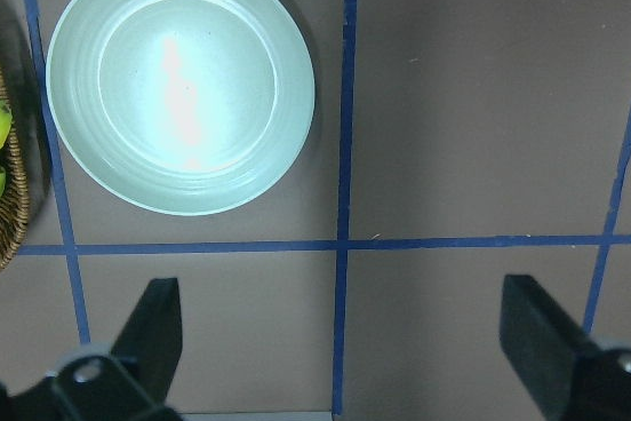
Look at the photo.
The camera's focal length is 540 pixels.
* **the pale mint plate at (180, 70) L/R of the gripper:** left
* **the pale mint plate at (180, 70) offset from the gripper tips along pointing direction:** 0.265 metres
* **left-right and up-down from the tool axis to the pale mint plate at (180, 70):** left by 0.111 metres and up by 0.052 metres
